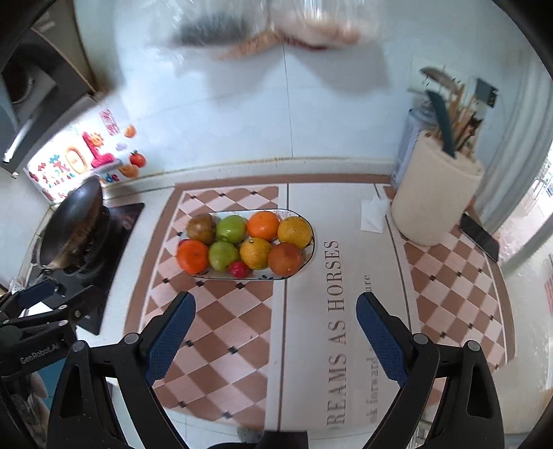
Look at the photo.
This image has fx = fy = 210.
Query: distance camera the surface at [430, 330]
Use inches. Reply in plain English.
Result: I'd say 11.1 inches.
Query: If you stretched a string from the surface at [410, 89] straight to the surface at [358, 340], how long would it be? Use inches. Reply in plain English.
Result: Around 20.3 inches.
Query: Tell me the distance between the surface at [233, 217] and the surface at [389, 237]. Use inches. Reply in plain English.
Result: About 12.7 inches, straight-line.
Query: The surface at [175, 250] — depth? Use inches. Reply in plain English.
Result: 17.5 inches.
